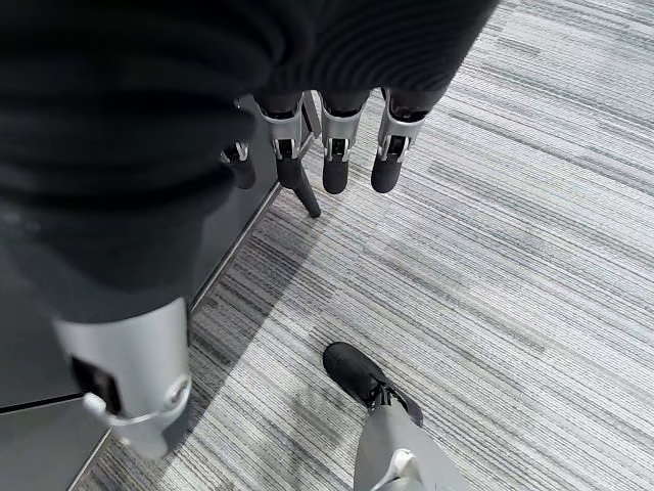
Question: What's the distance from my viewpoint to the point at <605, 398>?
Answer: Approximately 478 millimeters

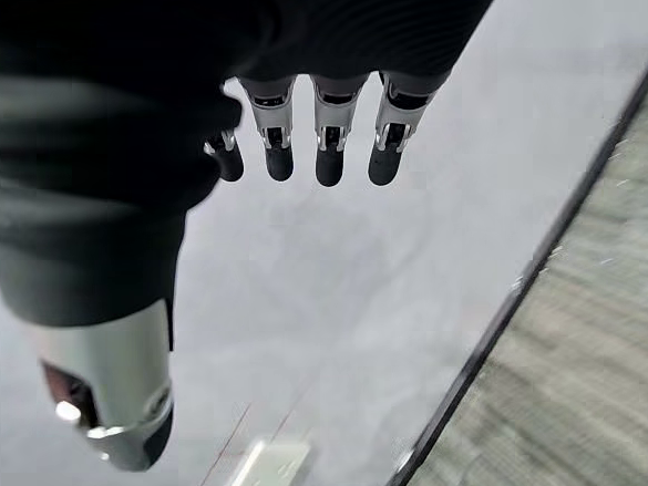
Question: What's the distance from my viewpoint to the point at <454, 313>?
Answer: Approximately 519 millimeters

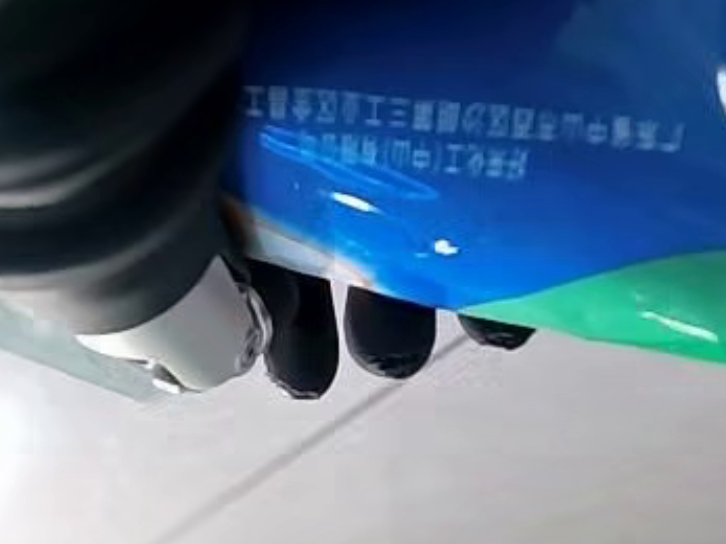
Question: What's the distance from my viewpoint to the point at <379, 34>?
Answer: Approximately 75 millimeters

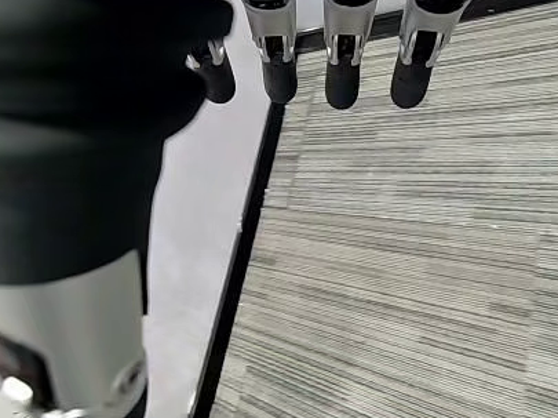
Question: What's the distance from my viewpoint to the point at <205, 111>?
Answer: Approximately 826 millimeters

